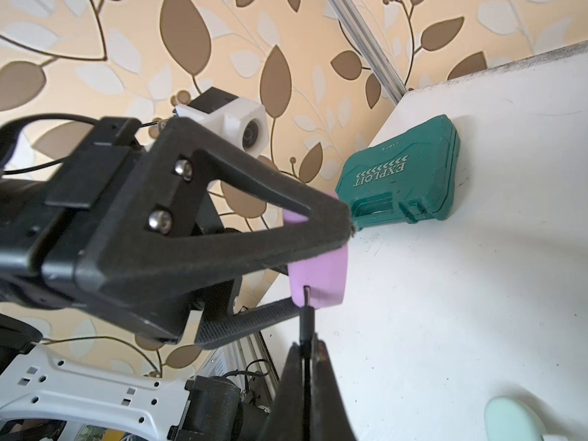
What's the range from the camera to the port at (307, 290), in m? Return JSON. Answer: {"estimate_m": 0.12}
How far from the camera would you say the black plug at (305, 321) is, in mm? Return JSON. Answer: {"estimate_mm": 95}
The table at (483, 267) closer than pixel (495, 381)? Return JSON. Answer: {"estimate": false}
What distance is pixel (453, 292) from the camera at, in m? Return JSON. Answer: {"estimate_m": 0.31}
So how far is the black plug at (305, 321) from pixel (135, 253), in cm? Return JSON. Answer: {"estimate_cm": 6}
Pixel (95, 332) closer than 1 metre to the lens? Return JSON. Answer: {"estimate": true}
